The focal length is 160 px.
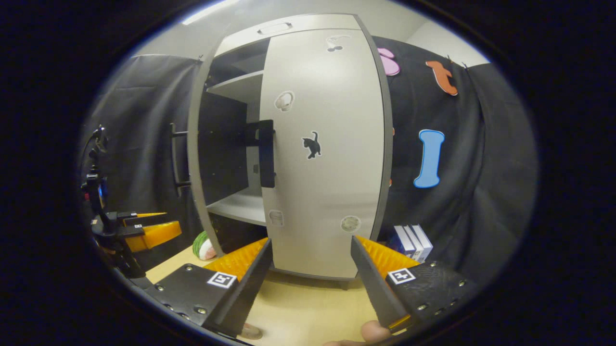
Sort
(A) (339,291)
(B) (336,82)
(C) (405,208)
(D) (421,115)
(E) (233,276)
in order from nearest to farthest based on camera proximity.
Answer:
(E) (233,276) < (B) (336,82) < (A) (339,291) < (D) (421,115) < (C) (405,208)

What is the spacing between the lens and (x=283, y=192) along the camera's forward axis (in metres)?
0.350

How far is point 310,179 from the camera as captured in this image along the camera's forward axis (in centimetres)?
32.4

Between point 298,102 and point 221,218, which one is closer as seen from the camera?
point 298,102

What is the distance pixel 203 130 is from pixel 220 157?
0.503 ft

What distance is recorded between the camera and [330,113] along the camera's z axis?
281 millimetres

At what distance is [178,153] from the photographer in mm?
714

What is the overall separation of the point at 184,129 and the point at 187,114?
0.421 ft

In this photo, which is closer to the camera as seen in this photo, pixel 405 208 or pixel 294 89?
pixel 294 89

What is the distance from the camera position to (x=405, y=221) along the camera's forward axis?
2.120 ft

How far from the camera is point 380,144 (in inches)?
10.70

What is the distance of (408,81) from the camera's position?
0.470 m

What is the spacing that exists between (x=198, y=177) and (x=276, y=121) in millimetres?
349

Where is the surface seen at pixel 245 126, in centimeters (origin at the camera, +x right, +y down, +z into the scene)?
(-29.5, -26.7, 65.3)

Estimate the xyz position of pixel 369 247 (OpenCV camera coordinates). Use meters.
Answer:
(0.057, 0.075, 0.119)

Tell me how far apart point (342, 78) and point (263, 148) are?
24.8 centimetres

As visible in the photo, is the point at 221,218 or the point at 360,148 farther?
the point at 221,218

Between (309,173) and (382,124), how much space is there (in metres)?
0.192

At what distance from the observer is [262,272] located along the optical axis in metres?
0.101

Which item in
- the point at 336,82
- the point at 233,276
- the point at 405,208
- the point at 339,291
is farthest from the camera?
the point at 405,208

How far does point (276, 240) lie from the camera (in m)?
0.397

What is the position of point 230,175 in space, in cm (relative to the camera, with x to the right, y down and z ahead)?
(-34.2, -0.5, 61.8)

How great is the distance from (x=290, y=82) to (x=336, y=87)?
0.104 m
